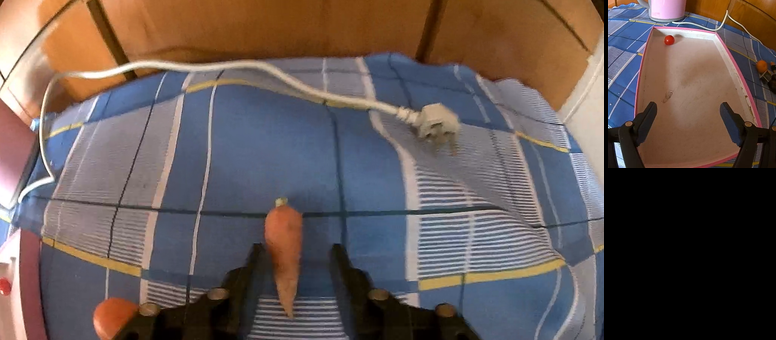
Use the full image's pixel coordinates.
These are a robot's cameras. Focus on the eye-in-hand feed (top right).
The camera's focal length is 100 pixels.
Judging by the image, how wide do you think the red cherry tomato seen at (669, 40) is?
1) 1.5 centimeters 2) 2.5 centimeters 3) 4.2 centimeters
2) 2.5 centimeters
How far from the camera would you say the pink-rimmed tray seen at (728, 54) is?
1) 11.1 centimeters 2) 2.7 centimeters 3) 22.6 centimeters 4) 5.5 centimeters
3) 22.6 centimeters
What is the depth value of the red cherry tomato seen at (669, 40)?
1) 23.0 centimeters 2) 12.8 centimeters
1) 23.0 centimeters
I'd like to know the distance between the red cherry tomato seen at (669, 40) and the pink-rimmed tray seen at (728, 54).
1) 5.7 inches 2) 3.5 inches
1) 5.7 inches
